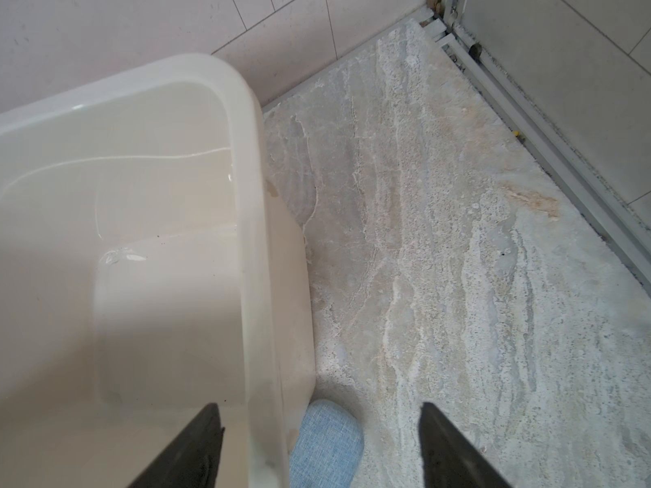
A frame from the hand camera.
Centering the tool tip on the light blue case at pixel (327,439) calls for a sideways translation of 8 mm right.
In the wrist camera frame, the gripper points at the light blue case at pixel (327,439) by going down.
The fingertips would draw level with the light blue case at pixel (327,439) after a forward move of 88 mm.
